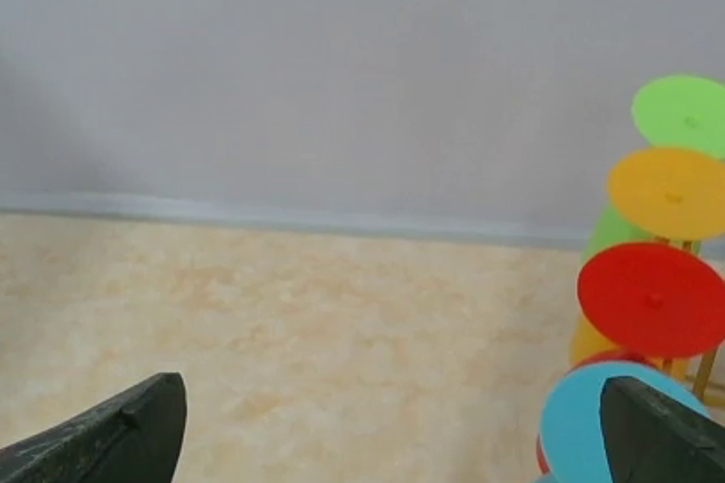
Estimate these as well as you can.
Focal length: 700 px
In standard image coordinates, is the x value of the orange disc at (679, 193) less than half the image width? no
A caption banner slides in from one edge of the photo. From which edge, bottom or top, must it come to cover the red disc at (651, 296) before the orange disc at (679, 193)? bottom
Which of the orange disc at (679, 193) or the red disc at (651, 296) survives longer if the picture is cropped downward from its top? the red disc
